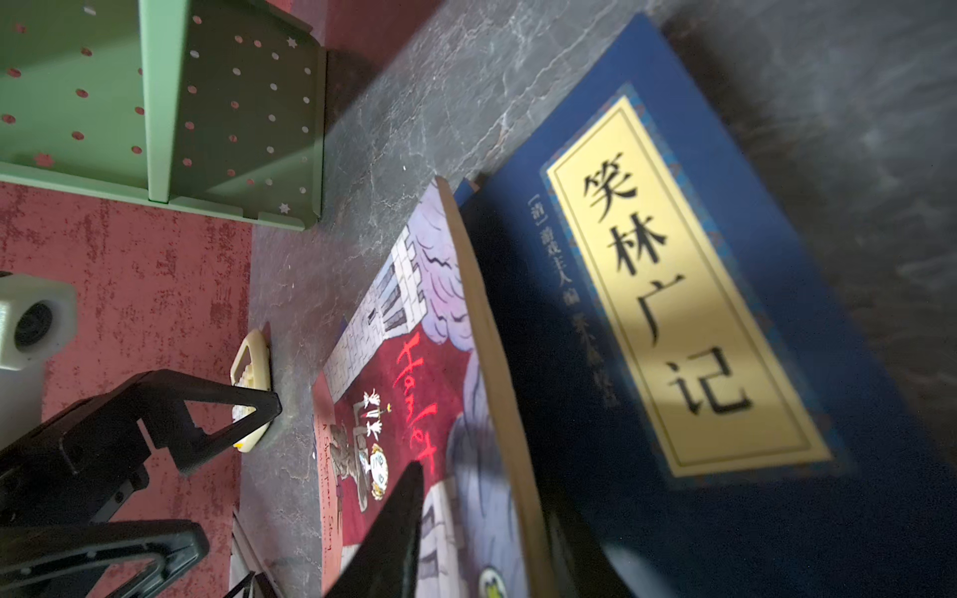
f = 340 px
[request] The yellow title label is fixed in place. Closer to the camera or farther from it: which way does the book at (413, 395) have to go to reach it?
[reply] Closer.
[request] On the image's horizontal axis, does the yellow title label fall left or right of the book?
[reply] Right.
